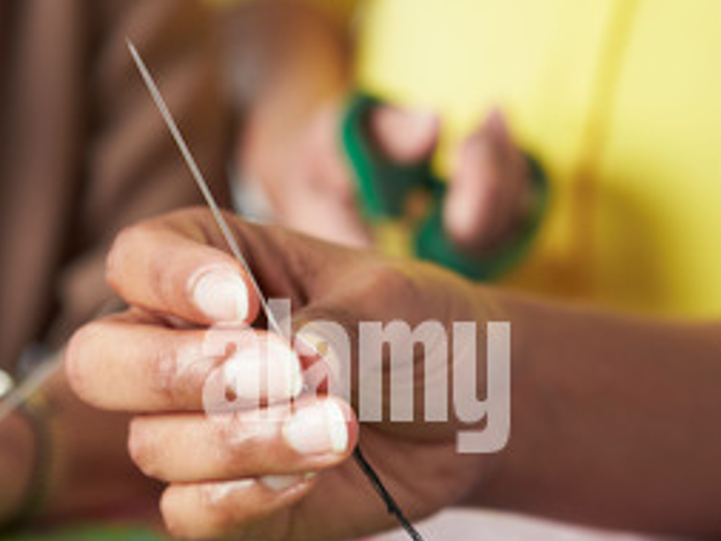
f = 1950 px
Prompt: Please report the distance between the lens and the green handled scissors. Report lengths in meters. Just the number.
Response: 0.616

